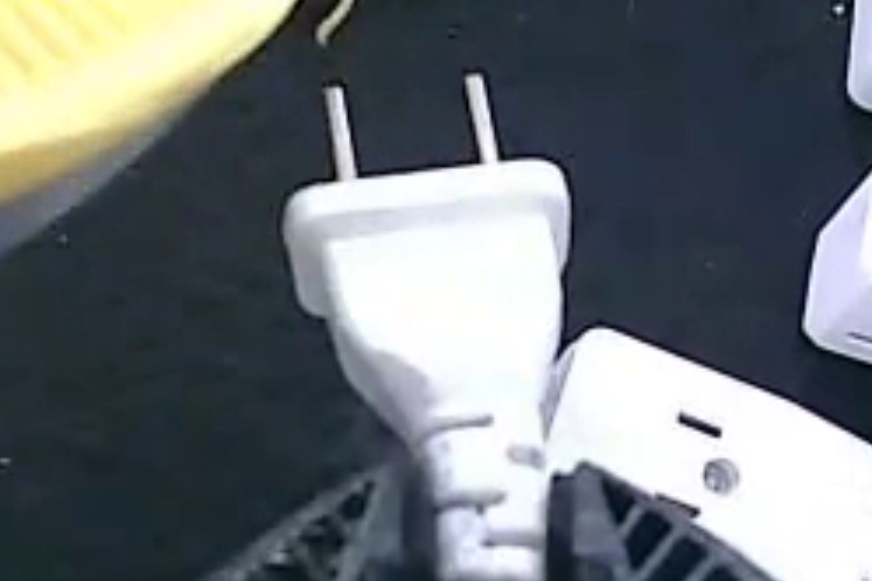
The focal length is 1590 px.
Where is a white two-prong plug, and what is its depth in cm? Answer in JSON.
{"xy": [432, 267], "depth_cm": 13.0}
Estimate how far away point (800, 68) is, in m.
0.260
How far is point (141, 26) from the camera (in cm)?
10.7
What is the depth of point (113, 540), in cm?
21.3
